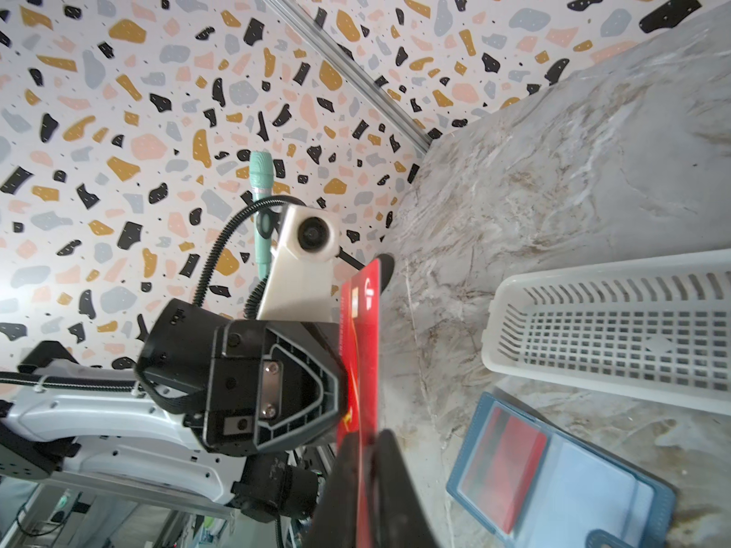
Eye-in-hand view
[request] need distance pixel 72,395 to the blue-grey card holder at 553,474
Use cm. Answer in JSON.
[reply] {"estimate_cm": 44.2}
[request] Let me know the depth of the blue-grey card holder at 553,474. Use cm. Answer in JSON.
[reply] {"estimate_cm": 26.1}
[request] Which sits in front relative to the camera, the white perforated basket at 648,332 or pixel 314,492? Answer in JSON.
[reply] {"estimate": "white perforated basket at 648,332"}
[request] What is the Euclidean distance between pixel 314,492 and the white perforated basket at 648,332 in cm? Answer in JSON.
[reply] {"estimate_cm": 47.6}
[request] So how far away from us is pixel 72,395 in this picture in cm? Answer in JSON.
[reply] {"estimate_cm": 29.5}
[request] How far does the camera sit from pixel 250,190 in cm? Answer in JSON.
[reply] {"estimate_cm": 72.1}
